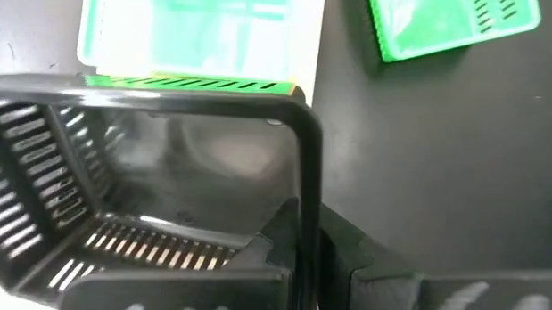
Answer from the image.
Who is nearer to the camera, pixel (x=36, y=180) or pixel (x=443, y=202)? Reply in plain English.

Pixel (x=36, y=180) sits closer.

Check whether pixel (x=318, y=224) lies at a greater depth than pixel (x=470, y=126). (Y/N)

N

Guess how far pixel (x=333, y=138) is from the lens. Reply in plain English.

I'd say 0.284 m.

Tell me the distance from the viewpoint to pixel (x=332, y=154). Reply in plain English.

0.284 m, roughly.

